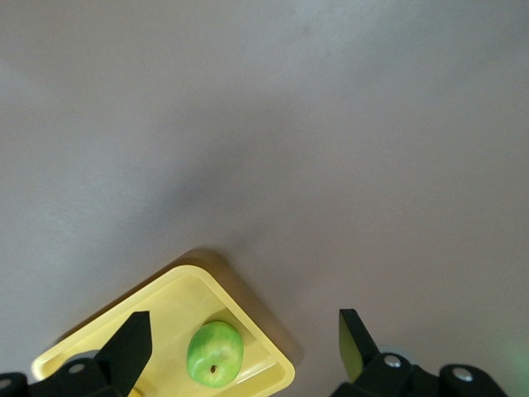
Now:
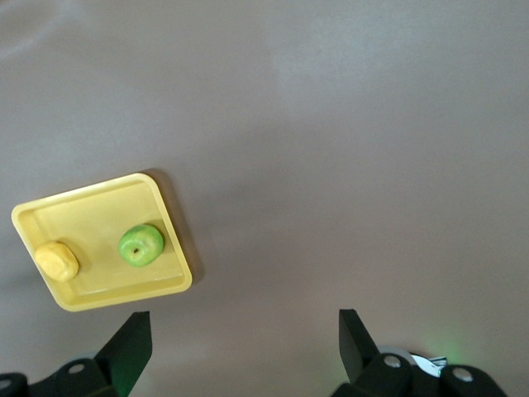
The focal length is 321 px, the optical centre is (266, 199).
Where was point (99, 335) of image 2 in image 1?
out of view
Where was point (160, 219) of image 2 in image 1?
[225, 308]
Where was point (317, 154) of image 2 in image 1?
[421, 150]
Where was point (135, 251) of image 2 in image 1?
[213, 369]
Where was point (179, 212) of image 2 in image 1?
[248, 292]
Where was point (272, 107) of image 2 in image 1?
[336, 108]
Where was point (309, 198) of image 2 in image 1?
[423, 213]
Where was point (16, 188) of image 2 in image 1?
[26, 333]
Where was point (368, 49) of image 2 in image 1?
out of view
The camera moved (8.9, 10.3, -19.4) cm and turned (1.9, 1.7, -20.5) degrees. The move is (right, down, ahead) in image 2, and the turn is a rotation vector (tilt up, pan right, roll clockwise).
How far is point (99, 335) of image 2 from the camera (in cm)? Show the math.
Match in image 1: out of view, so can't triangulate
Depth by eye ≈ 78.8 cm
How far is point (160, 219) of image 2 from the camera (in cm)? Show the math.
Match in image 1: (225, 308)
Lens distortion: small
With the camera's turn undone = (225, 308) rotated by (-1.9, -1.7, 20.5) degrees = (177, 297)
Disparity in y = 297 − 219 = 78 px
Pixels from centre = 297 − 199 = 98 px
Depth = (focal length × move down − pixels from centre × move ahead) ÷ disparity = (321 × 10.3 − 98 × (-19.4)) ÷ 78 = (3306.3 − (-1901.2)) ÷ 78 = 5207.5 ÷ 78 = 66.8 cm
